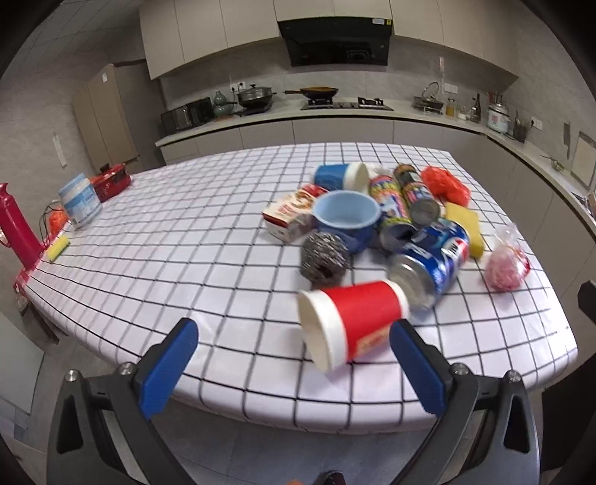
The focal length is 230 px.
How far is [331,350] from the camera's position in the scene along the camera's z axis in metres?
0.152

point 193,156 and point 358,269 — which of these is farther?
point 193,156

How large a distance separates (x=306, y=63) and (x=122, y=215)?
6.781 ft

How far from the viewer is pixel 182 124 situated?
1883 millimetres

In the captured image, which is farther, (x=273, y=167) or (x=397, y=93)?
(x=397, y=93)

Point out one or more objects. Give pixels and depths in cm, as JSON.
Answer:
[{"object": "counter", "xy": [168, 243], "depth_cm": 36.7}, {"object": "red paper cup", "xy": [352, 325], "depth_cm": 15.8}]

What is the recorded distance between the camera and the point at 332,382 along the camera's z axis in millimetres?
181

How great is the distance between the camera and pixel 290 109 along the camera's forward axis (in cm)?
164.9

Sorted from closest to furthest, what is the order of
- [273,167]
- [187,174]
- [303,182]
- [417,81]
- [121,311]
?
[121,311]
[303,182]
[273,167]
[187,174]
[417,81]

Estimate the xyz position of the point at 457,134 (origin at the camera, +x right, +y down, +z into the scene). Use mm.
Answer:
(1366, -987, 1312)

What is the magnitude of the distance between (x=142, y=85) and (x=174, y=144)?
900 mm

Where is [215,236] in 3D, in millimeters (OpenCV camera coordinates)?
(-124, -28, 358)

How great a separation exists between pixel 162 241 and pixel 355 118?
5.414 ft

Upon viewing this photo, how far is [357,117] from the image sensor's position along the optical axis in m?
1.479

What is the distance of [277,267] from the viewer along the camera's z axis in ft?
0.961

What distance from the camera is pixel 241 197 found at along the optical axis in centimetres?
44.0

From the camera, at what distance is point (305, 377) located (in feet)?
0.616

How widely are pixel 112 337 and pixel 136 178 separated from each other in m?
0.757
